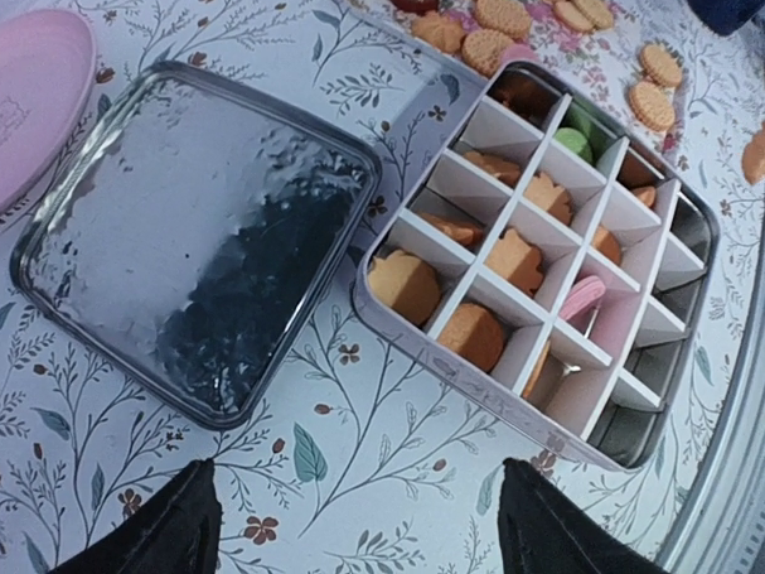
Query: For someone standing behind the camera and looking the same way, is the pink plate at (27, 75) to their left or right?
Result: left
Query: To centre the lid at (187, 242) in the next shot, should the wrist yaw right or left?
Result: left
